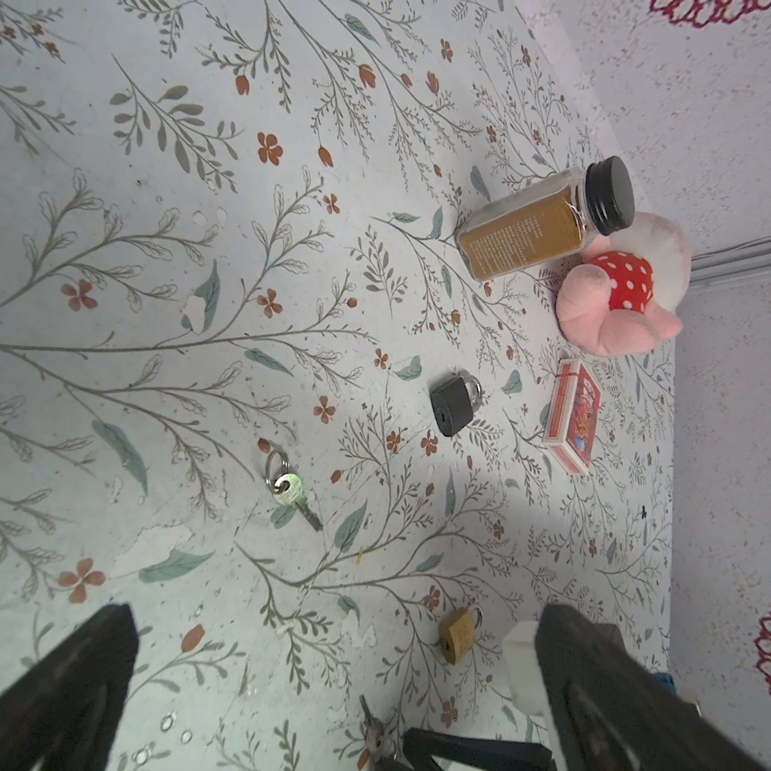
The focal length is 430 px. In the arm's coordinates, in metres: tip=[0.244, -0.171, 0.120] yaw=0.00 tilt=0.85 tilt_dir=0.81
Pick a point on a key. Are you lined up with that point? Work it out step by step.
Key: pixel (290, 486)
Spot straight below the gripper: (161, 534)
Error right in the picture ≈ 0.063 m
Error up in the picture ≈ 0.015 m
Picture right, in the arm's axes = (cos(yaw), sin(yaw)) = (cos(0.00), sin(0.00)) = (1.000, 0.000)
Picture up, in the arm's axes = (-sin(yaw), cos(yaw)) = (0.000, 1.000)
Move = error right · picture right + error up · picture up = 0.063 · (1.000, 0.000) + 0.015 · (0.000, 1.000) = (0.063, 0.015) m
Target = tip + move = (0.244, -0.171) + (0.063, 0.015) = (0.307, -0.156) m
Length of the move = √(0.063² + 0.015²) = 0.065 m
Lined up (within 0.02 m)? 0.065 ≥ 0.02, so no
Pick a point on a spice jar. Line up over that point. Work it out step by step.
Spice jar: pixel (542, 223)
Spot straight below the gripper: (161, 534)
Error right in the picture ≈ 0.216 m
Error up in the picture ≈ 0.169 m
Picture right, in the arm's axes = (cos(yaw), sin(yaw)) = (cos(0.00), sin(0.00)) = (1.000, 0.000)
Picture up, in the arm's axes = (-sin(yaw), cos(yaw)) = (0.000, 1.000)
Move = error right · picture right + error up · picture up = 0.216 · (1.000, 0.000) + 0.169 · (0.000, 1.000) = (0.216, 0.169) m
Target = tip + move = (0.244, -0.171) + (0.216, 0.169) = (0.460, -0.002) m
Length of the move = √(0.216² + 0.169²) = 0.274 m
Lined up to begin with (within 0.02 m)? 0.274 ≥ 0.02, so no
